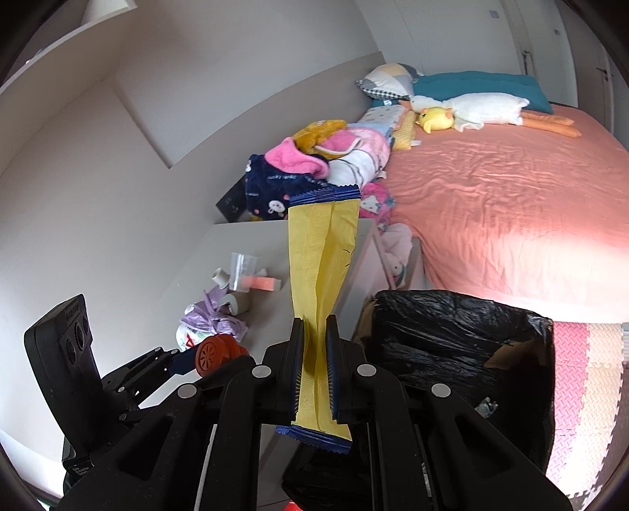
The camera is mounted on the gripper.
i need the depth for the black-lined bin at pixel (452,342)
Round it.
37 cm
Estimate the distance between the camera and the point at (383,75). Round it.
128 cm
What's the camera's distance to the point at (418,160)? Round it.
93 cm
